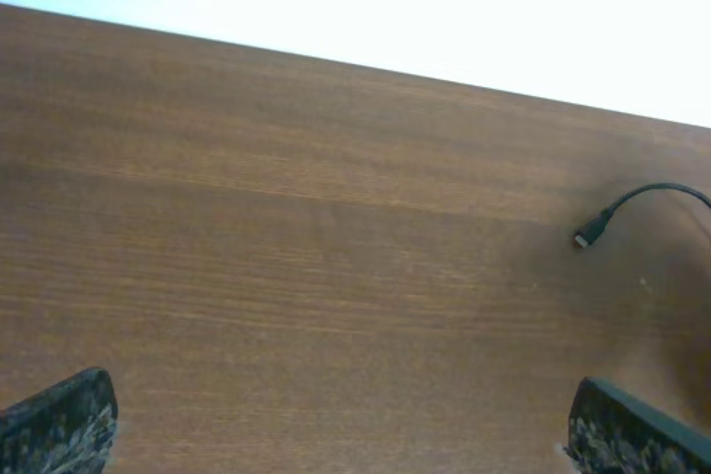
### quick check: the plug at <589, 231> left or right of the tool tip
Right, I think.

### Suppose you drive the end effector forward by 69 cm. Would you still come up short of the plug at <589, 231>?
no

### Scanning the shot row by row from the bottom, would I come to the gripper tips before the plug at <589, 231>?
Yes.

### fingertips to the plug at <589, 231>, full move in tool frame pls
Move 21.4 cm to the right, 11.4 cm down and 31.1 cm forward.

